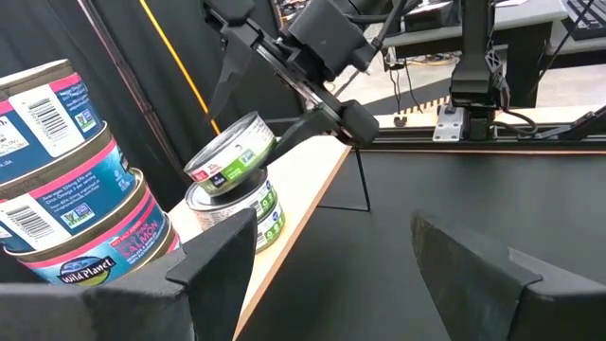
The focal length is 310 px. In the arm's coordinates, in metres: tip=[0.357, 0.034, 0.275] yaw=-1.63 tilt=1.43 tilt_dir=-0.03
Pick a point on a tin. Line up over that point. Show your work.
Tin: at (220, 167)
Spot straight below the gripper: below the picture
Gap right in the picture ~ -0.091 m
Gap up in the picture ~ 0.142 m
Picture right, in the arm's axes = (cos(yaw), sin(yaw)) = (cos(-1.63), sin(-1.63)) = (-0.059, -0.998)
Picture up, in the arm's axes = (-sin(yaw), cos(yaw)) = (0.998, -0.059)
Move = gap right * picture right + gap up * picture up = -0.091 * (-0.059, -0.998) + 0.142 * (0.998, -0.059) = (0.147, 0.082) m
Target = tip + move = (0.357, 0.034) + (0.147, 0.082) = (0.504, 0.116) m
Length of the move = sqrt(0.147**2 + 0.082**2) = 0.168 m
Lined up already (within 0.02 m)? 0.168 >= 0.02, so no
